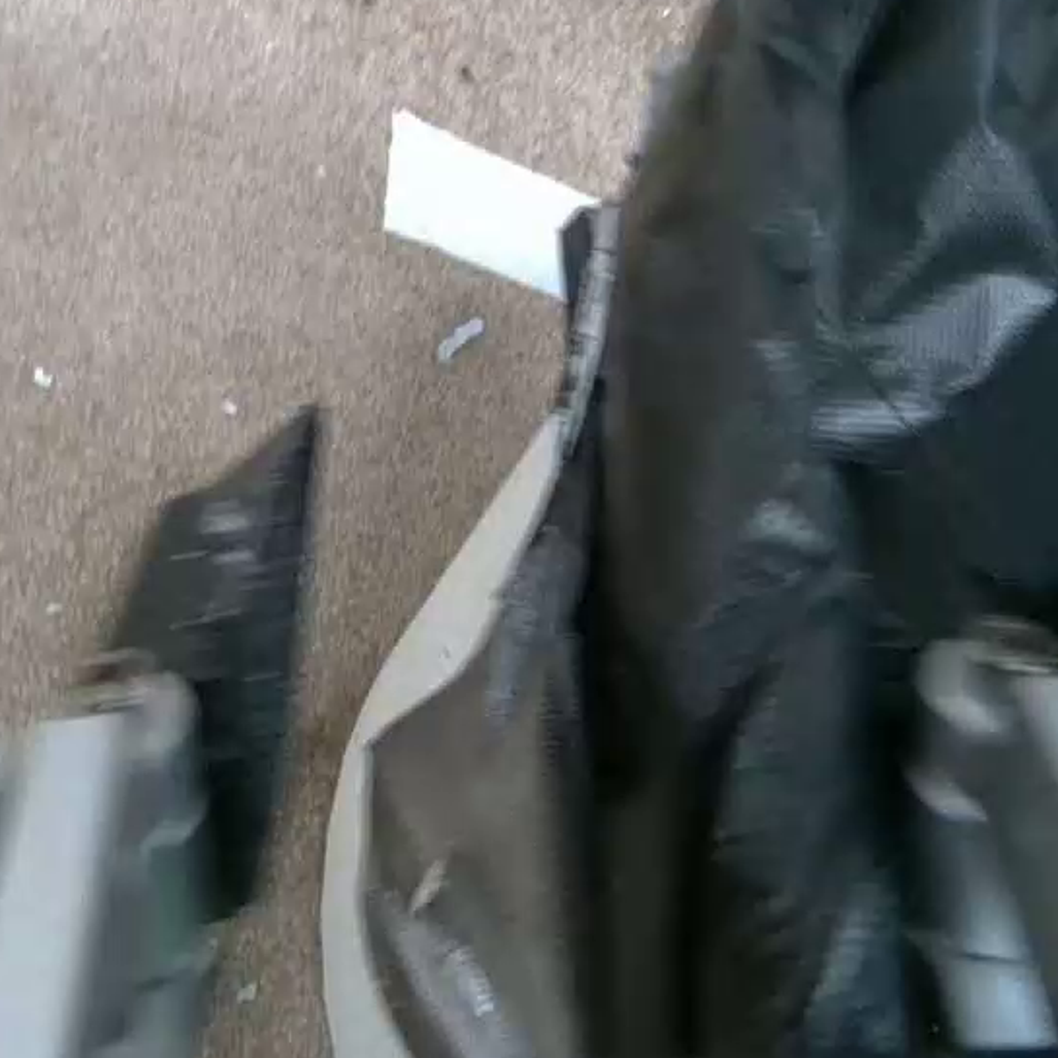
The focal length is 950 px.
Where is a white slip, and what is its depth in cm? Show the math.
Position in the image: (478, 206)
Edges: (455, 259), (495, 156)
Apparent size = √((495 - 455)² + (259 - 156)²) = 110 px
Physical size ≈ 5.0 cm
Distance = focal length · physical size / apparent size = 950 · 5.0 / 110 = 43.2 cm
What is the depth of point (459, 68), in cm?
46.8
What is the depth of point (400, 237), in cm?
42.2
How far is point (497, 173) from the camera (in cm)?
45.7
